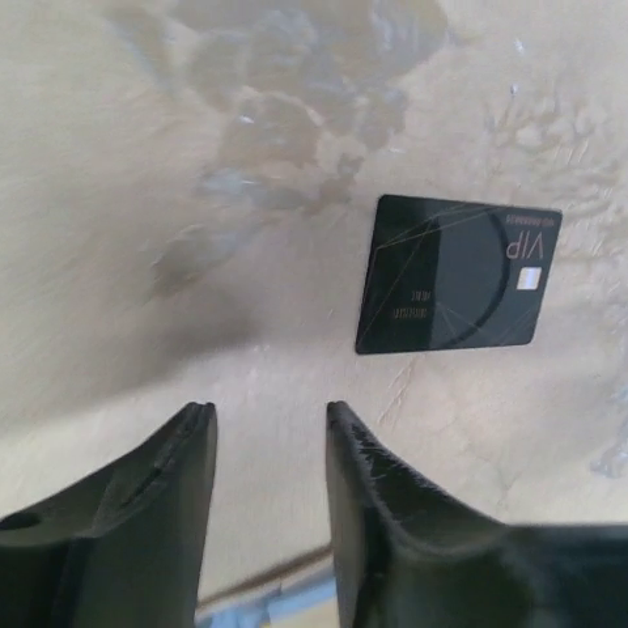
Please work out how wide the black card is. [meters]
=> ~0.052 m
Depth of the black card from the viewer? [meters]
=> ~0.194 m
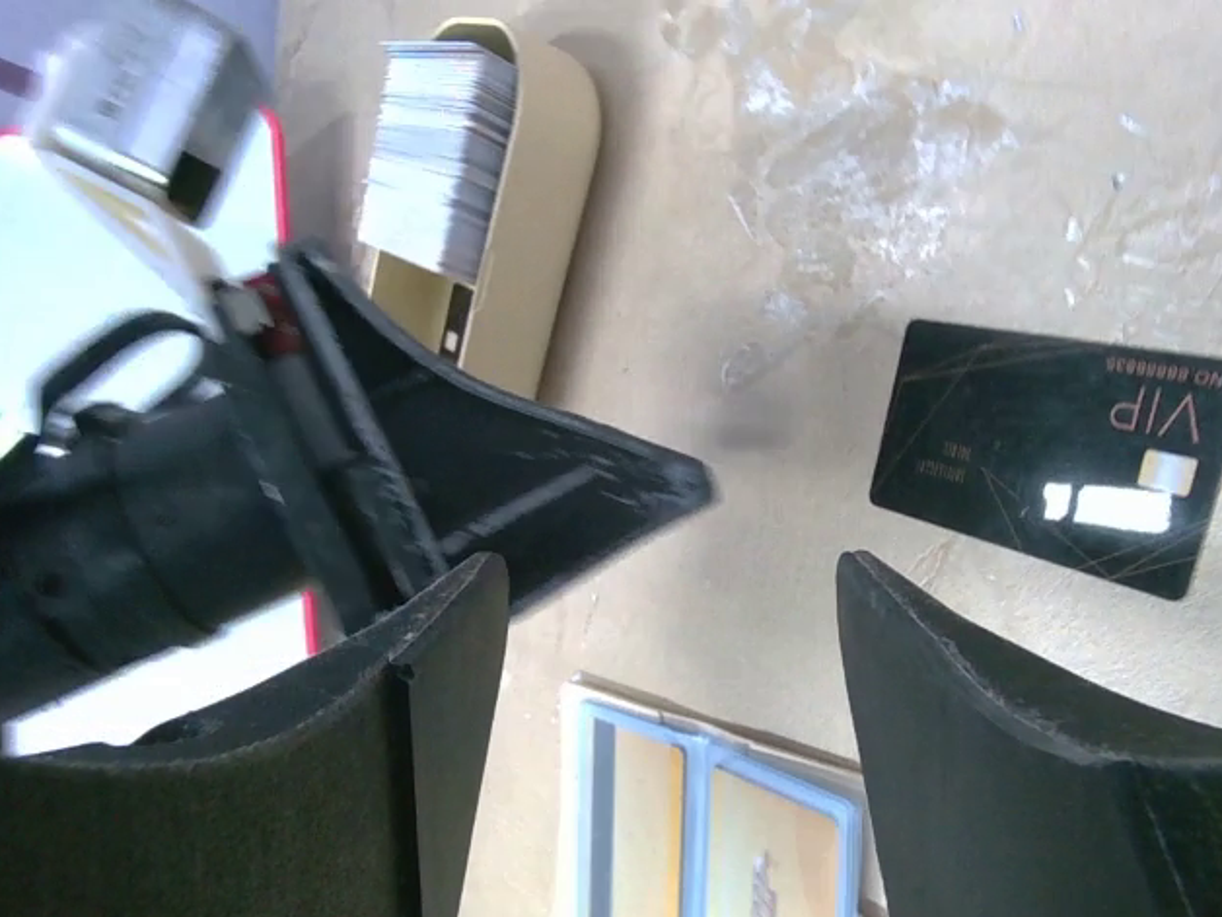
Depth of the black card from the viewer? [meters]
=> ~0.205 m
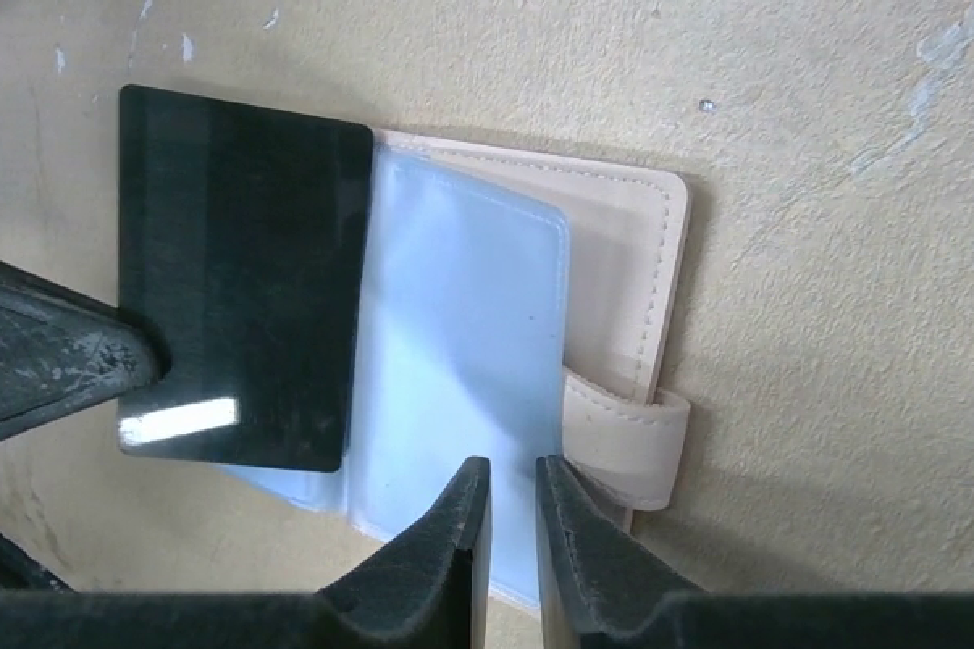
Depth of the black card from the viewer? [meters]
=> ~0.158 m
